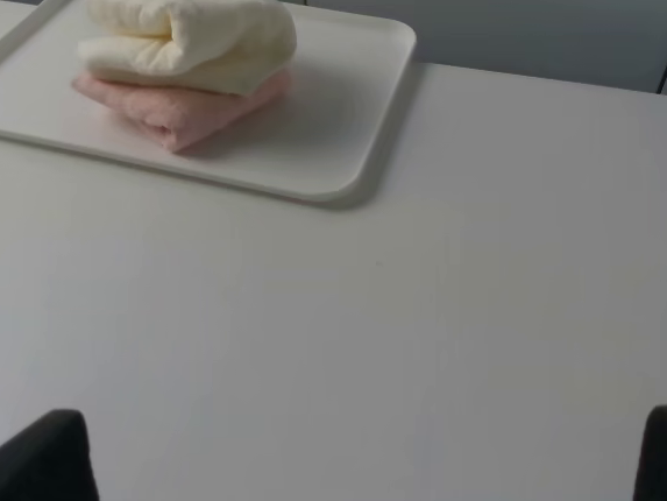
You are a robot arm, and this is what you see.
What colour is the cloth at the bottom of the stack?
Pink
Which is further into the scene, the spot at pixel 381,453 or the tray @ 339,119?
tray @ 339,119
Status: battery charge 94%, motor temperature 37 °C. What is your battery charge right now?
My battery charge is 94%.
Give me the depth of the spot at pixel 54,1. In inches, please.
28.0
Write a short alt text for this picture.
Folded cloths stacked on a tray at the far side of a mostly empty table.
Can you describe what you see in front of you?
I see a pale, smooth tabletop that is mostly bare. Near its far side is a white tray holding a cream cloth on top of a pink one. Dark gripper tips show at the lower left and lower right edges of the view.
